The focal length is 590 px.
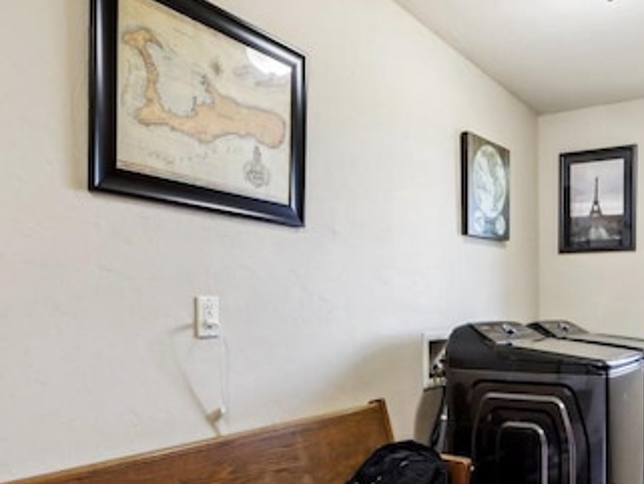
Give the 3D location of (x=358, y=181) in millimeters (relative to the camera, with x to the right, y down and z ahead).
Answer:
(156, -230, 2350)

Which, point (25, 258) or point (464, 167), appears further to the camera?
point (464, 167)

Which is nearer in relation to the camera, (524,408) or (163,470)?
(163,470)

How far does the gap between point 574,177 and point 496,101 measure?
77cm

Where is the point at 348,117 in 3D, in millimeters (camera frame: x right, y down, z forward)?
(117, -469, 2329)

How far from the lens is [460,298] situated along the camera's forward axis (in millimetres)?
2898

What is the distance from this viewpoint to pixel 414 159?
2662 mm

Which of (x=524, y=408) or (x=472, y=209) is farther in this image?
(x=472, y=209)

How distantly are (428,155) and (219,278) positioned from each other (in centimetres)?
133

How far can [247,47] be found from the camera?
6.42ft

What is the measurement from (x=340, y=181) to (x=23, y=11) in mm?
1079

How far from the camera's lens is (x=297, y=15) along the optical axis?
7.12 ft

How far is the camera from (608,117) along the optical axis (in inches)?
138

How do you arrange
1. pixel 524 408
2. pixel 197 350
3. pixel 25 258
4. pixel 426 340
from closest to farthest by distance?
pixel 25 258 → pixel 197 350 → pixel 524 408 → pixel 426 340

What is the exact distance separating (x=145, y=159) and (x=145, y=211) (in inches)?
5.3

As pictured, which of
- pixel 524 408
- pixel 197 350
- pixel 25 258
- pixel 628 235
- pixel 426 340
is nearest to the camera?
pixel 25 258

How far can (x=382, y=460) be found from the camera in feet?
6.39

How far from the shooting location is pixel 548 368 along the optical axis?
2.14m

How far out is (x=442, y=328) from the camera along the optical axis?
2.72 m

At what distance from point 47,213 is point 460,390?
1649mm

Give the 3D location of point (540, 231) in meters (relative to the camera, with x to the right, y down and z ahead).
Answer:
(1.46, -0.07, 3.74)

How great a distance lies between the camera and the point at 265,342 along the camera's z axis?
1.92 meters

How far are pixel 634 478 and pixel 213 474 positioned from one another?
1782 millimetres
